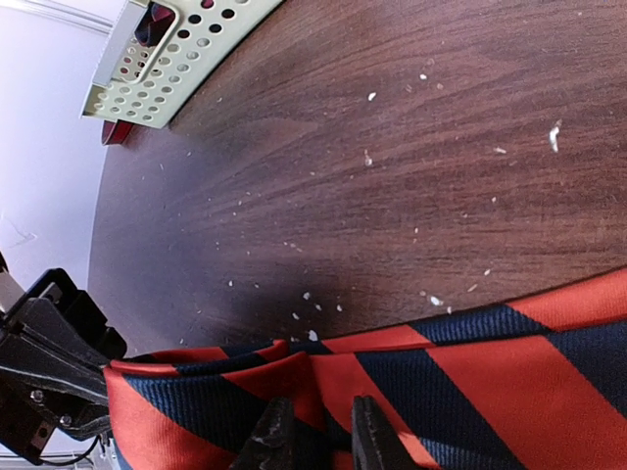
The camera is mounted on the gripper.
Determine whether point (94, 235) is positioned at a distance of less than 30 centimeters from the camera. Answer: no
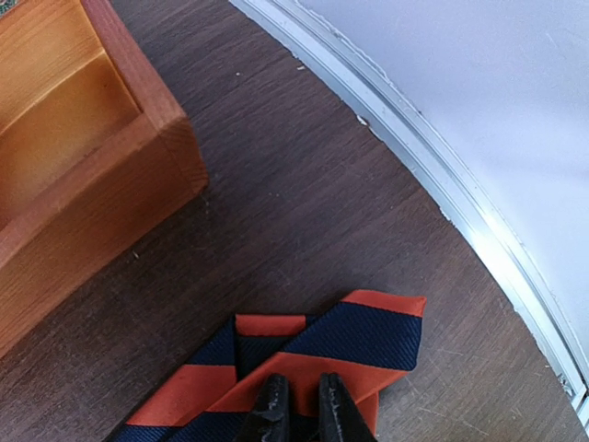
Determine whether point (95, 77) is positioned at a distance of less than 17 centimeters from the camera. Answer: yes
